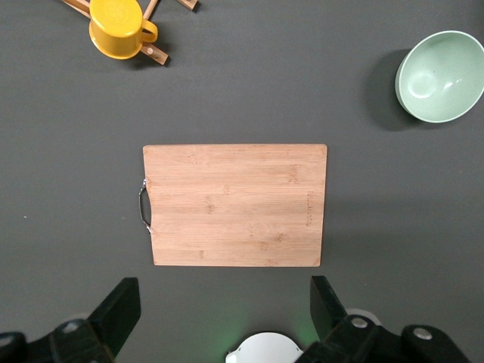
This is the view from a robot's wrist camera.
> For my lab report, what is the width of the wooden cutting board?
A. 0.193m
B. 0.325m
B.
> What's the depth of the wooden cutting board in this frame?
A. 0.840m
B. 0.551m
B.
